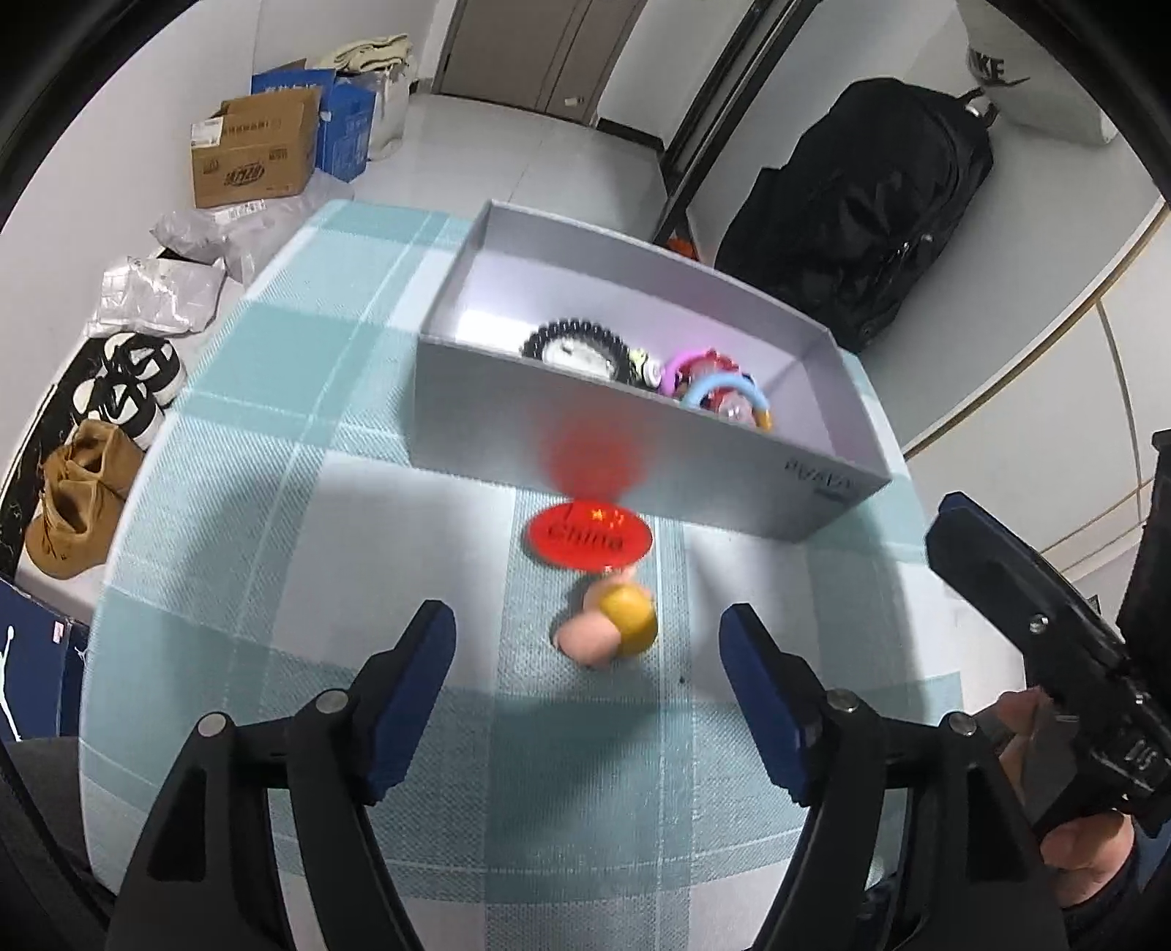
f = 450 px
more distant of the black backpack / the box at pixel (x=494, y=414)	black backpack
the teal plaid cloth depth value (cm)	12
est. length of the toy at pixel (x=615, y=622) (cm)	3
